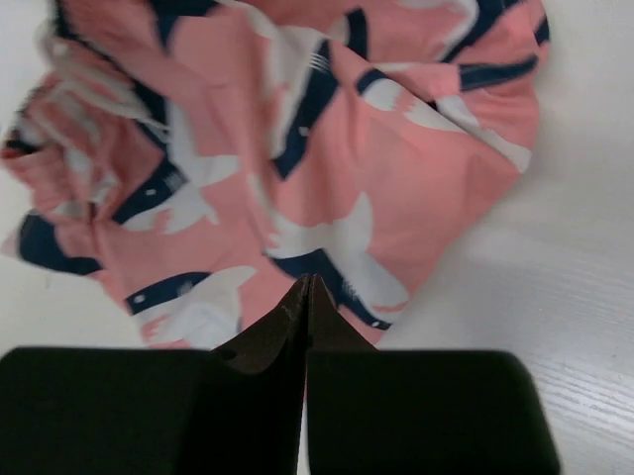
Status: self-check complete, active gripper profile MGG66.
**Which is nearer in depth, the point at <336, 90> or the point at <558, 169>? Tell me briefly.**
The closer one is the point at <336, 90>.

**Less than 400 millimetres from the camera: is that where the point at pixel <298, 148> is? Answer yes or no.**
yes

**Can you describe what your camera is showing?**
A crumpled pink fabric item with navy and white shapes lies on a pale surface, with a dark gripper in front of it.

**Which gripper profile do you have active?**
MGG66

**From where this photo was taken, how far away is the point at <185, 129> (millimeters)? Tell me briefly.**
Its depth is about 196 millimetres.

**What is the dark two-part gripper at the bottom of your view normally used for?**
It is used for grasping and holding things.

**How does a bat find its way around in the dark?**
Many bats use echolocation, making calls and listening for the echoes.

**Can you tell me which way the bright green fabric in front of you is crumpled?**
The fabric is pink, not green.

